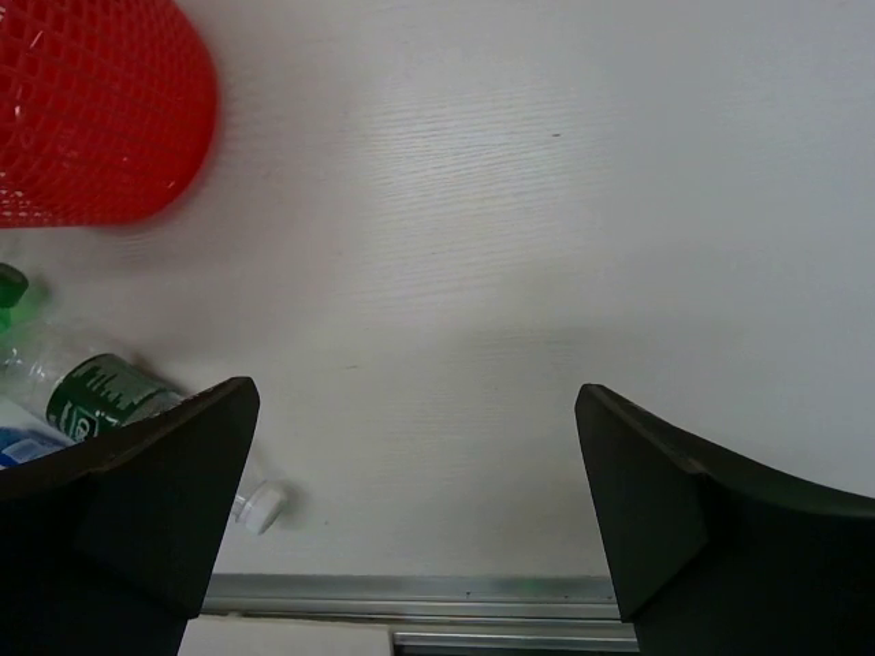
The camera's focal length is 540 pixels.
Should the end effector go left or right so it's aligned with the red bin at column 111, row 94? left
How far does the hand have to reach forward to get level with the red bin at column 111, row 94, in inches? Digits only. 7.6
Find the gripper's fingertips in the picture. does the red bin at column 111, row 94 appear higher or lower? higher
